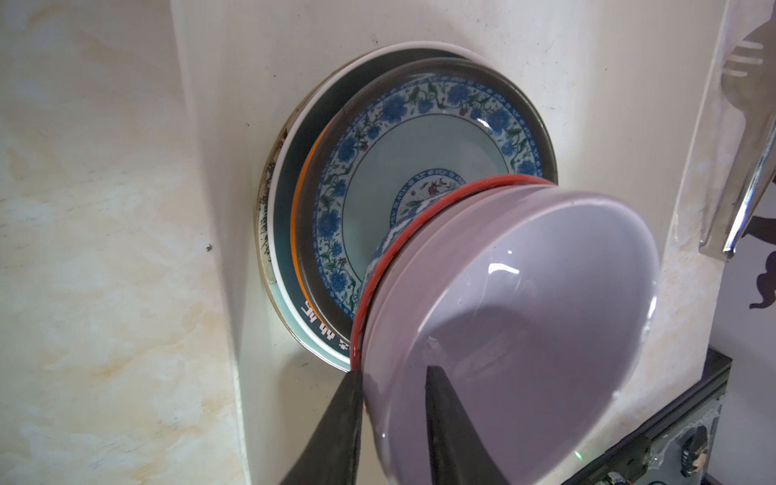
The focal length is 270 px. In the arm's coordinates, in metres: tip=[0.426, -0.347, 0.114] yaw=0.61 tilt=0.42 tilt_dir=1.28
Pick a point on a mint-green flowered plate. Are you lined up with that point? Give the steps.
Mint-green flowered plate: at (419, 168)
Going straight down, the gripper lands at: (350, 307)
Offset right in the image ≈ 0.040 m
Offset up in the image ≈ 0.071 m
Image right, in the arm's axes = (cos(yaw), sin(yaw)) = (cos(0.61), sin(0.61)) = (0.820, 0.573)
Image up, in the arm's axes = (-sin(yaw), cos(yaw)) = (-0.573, 0.820)
Move = offset right · image right + offset up · image up = 0.040 · (0.820, 0.573) + 0.071 · (-0.573, 0.820) = (-0.008, 0.081) m
Target = tip + move = (0.426, -0.347) + (-0.008, 0.081) = (0.418, -0.266) m
Length of the move = √((-0.008)² + 0.081²) = 0.081 m
Lined up (within 0.02 m)? 0.081 ≥ 0.02, so no
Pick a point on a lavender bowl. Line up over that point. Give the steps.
Lavender bowl: at (546, 336)
Going straight down, the gripper lands at: (350, 307)
Offset right in the image ≈ 0.088 m
Offset up in the image ≈ -0.005 m
Image right, in the arm's axes = (cos(yaw), sin(yaw)) = (cos(0.61), sin(0.61)) = (0.820, 0.573)
Image up, in the arm's axes = (-sin(yaw), cos(yaw)) = (-0.573, 0.820)
Move = offset right · image right + offset up · image up = 0.088 · (0.820, 0.573) + (-0.005) · (-0.573, 0.820) = (0.075, 0.046) m
Target = tip + move = (0.426, -0.347) + (0.075, 0.046) = (0.501, -0.301) m
Length of the move = √(0.075² + 0.046²) = 0.088 m
Already lined up (within 0.02 m)? 0.088 ≥ 0.02, so no
